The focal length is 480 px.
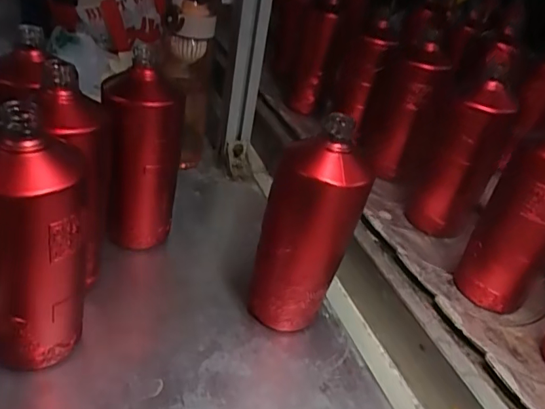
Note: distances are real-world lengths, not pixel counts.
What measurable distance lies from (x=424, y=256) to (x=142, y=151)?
34.8cm

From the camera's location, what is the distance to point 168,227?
53.6 centimetres

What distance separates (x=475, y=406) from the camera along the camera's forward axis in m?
0.422

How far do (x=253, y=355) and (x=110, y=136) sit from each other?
24.1cm

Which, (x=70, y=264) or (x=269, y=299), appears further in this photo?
(x=269, y=299)

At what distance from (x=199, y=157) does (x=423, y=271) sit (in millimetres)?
384

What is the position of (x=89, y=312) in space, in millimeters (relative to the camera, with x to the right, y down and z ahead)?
(-175, 104, 445)

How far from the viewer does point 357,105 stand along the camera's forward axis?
0.787 m

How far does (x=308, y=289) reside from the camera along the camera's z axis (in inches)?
17.56

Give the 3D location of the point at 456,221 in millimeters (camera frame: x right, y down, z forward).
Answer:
(232, 21, 618)

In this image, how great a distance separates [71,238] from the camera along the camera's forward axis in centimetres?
32.3

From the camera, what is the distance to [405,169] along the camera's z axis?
0.754m

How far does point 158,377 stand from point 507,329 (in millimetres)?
354

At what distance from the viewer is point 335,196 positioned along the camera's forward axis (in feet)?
1.274

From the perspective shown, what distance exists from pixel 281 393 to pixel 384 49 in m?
0.585

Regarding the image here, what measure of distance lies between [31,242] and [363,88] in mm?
627

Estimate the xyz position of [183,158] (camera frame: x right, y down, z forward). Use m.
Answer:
(-0.137, -0.070, 0.727)

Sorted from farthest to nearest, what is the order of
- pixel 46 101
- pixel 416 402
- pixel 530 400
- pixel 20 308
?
pixel 416 402
pixel 530 400
pixel 46 101
pixel 20 308

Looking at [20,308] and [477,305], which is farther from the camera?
[477,305]

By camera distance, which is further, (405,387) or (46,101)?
(405,387)

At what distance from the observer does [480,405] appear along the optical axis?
1.356 feet

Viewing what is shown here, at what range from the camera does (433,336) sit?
461mm

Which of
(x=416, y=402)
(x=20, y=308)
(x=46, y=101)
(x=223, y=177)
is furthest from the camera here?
(x=223, y=177)
